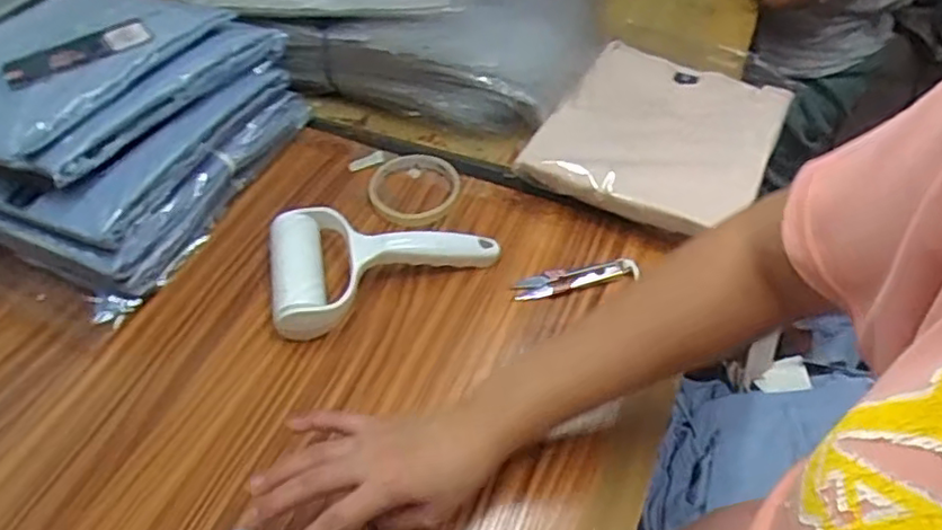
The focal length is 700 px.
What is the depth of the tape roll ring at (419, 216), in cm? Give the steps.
Edges: (367, 189), (460, 189)
Actual size ≈ 8.9 cm
Size in pixels = 460 − 367 = 93 px
Distance = focal length × actual size / size in pixels = 700 × 8.9 / 93 = 67.0 cm
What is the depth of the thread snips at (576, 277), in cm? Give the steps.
Edges: (513, 297), (639, 269)
Actual size ≈ 11.0 cm
Size in pixels = √((639 − 513)² + (297 − 269)²) = 129 px
Distance = focal length × actual size / size in pixels = 700 × 11.0 / 129 = 59.7 cm
